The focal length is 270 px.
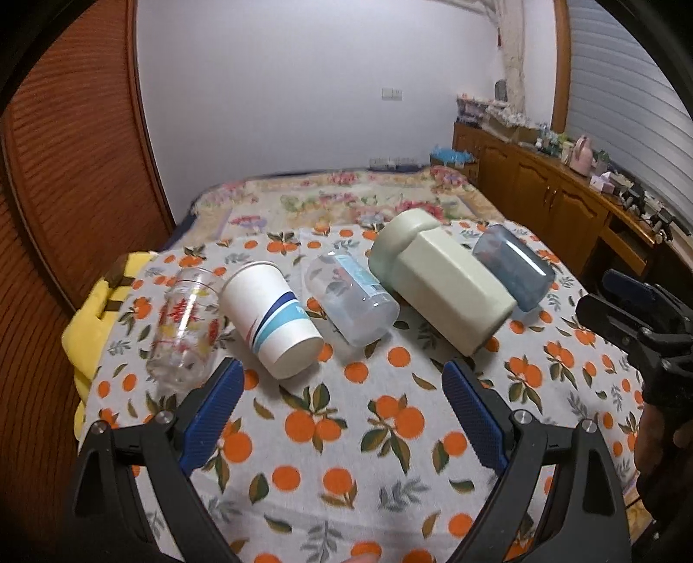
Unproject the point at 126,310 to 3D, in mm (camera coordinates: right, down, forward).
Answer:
(-289, 31, 265)

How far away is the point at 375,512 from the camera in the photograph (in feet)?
0.443

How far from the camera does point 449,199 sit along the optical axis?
1.101m

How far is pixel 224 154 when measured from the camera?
174.3 centimetres

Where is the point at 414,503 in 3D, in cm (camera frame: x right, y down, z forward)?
(4.9, 15.3, 13.8)

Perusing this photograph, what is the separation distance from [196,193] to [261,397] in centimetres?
223.9

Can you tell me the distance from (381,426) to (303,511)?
3.55 inches

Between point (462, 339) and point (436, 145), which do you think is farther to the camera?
point (436, 145)

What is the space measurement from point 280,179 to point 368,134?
3.506 feet

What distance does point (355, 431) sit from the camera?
18.3cm

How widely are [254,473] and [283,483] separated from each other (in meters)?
0.024

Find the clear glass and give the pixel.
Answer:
(184,323)

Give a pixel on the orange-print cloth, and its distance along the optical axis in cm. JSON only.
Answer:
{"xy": [347, 442], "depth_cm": 17.7}

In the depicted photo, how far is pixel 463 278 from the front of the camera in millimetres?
205

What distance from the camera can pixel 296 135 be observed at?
70.24 inches

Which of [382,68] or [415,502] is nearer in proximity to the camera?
[415,502]

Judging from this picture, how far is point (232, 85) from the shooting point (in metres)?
1.387

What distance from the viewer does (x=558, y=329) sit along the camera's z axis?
24.7cm

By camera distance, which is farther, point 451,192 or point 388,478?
point 451,192
